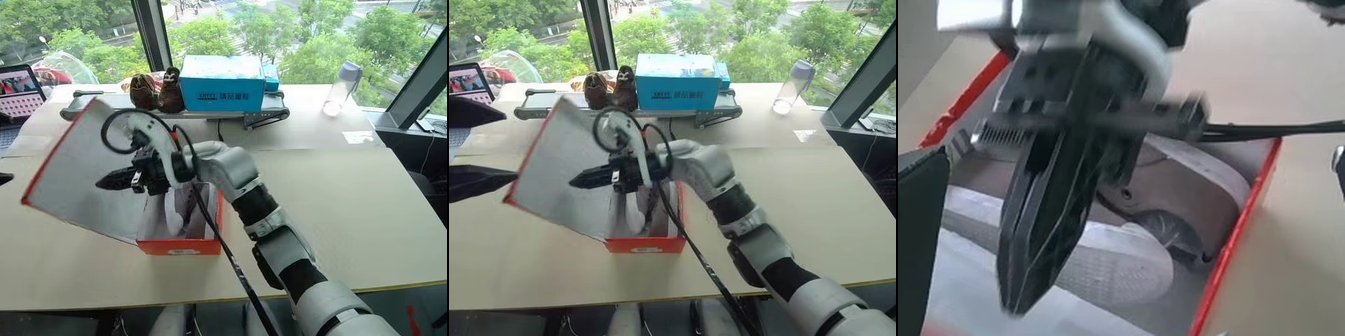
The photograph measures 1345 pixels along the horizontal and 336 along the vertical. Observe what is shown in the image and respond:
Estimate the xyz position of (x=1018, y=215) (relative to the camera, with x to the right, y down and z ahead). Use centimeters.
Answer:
(-4.0, 1.8, 22.2)

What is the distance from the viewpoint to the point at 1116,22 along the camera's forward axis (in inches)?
9.87

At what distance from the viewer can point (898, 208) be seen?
7.9 cm

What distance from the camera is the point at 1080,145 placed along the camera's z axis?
23.4 cm

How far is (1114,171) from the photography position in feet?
0.856

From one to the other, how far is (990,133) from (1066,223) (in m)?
0.050

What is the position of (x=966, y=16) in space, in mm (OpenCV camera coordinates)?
(-65, -64, 239)

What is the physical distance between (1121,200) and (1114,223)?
0.015 meters

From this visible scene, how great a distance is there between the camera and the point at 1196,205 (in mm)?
359

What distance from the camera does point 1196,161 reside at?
1.222ft

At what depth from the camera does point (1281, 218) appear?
419 millimetres

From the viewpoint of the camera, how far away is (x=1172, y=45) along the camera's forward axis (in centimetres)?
29.4

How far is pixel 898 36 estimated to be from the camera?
0.529 meters

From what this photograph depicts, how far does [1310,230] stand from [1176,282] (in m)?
0.111

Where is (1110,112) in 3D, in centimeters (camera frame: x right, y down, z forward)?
(-0.5, -2.4, 24.4)
